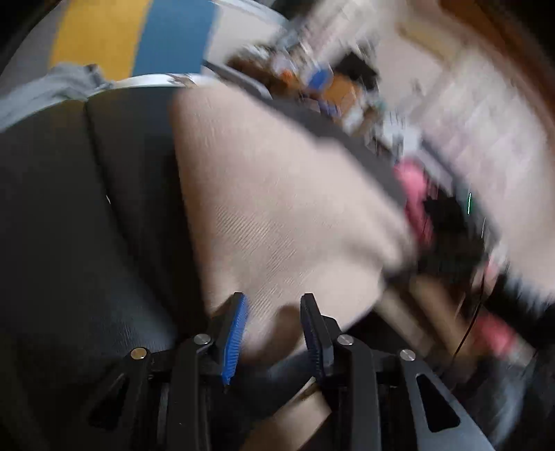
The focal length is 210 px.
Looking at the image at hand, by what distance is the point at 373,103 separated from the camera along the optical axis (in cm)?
201.4

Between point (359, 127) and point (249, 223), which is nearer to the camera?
point (249, 223)

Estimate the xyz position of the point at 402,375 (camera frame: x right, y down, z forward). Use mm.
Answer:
(48, 50, 57)

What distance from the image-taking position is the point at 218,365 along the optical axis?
69mm

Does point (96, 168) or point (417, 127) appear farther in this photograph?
point (417, 127)

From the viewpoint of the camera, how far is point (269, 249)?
14.9cm

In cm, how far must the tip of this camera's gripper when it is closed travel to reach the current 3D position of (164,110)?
44.4

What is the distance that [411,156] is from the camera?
83.96 inches

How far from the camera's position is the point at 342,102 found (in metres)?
1.74

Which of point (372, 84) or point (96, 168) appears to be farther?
point (372, 84)

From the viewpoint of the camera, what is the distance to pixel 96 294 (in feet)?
0.42

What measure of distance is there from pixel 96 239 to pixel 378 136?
2.96 meters

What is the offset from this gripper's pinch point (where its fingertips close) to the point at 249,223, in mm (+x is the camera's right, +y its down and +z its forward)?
(-16, -47, 16)

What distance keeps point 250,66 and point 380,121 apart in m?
2.05

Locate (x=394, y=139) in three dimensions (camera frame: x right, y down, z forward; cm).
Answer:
(155.7, -130.3, 219.4)

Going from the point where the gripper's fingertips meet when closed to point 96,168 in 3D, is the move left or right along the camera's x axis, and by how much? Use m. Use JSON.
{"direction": "left", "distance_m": 0.233}

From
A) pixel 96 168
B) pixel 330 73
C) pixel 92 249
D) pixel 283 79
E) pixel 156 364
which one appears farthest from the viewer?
pixel 330 73

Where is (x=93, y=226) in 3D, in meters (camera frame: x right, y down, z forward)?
(-0.180, -0.015, 0.157)

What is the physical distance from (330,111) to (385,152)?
1086 millimetres

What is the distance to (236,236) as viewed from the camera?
142 mm

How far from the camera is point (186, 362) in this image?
65 millimetres

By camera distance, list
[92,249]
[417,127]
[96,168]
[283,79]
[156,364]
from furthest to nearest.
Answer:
[417,127] > [283,79] > [96,168] > [92,249] > [156,364]

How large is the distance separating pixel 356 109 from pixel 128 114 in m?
2.21

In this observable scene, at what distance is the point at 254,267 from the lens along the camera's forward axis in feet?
0.47

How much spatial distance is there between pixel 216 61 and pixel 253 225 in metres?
1.50

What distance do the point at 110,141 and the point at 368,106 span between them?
2634 millimetres

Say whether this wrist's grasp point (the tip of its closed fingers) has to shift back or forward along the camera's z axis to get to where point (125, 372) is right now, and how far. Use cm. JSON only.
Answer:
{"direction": "back", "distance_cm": 7.6}
